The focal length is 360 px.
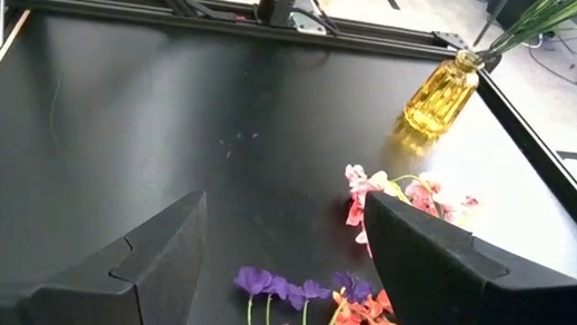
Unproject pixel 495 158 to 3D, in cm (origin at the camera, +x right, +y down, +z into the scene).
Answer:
(28.8, -0.6, 52.4)

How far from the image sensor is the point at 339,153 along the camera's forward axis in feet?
1.467

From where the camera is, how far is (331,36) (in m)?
0.606

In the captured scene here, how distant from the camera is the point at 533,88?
259.4 centimetres

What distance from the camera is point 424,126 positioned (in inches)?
19.70

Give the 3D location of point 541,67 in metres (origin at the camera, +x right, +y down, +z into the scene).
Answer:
(1.940, -0.731, 2.867)

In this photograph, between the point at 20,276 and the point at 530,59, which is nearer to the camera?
the point at 20,276

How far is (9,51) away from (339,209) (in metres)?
0.435

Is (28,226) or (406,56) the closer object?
(28,226)

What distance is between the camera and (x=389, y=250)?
0.305ft

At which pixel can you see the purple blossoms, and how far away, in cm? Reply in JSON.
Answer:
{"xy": [280, 286], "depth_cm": 29.0}

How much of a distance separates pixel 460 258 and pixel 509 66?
10.508ft

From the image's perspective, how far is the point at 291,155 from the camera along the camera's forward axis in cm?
42.2

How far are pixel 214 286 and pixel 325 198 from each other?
152 millimetres

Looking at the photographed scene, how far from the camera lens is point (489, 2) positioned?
3369 mm

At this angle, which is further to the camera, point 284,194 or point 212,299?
point 284,194

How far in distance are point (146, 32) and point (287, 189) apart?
0.320 m

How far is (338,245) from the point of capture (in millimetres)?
361
